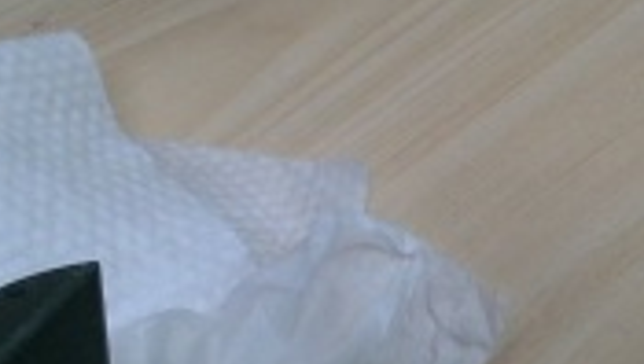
Q1. How far from the surface at column 178, row 240 is the surface at column 605, row 141? Report lengths in centimetres.
A1. 9.5 centimetres

Q2. How far from the surface at column 318, row 60 is the surface at column 329, row 64? Report lengths in centimetres.
A2. 0.3 centimetres

Q3. How far from the surface at column 428, row 277 is the surface at column 274, row 82? Report lengths in centimetres.
A3. 6.7 centimetres

Q4. In this image, which is closer: the surface at column 605, row 141 or the surface at column 428, row 277?
A4. The surface at column 428, row 277

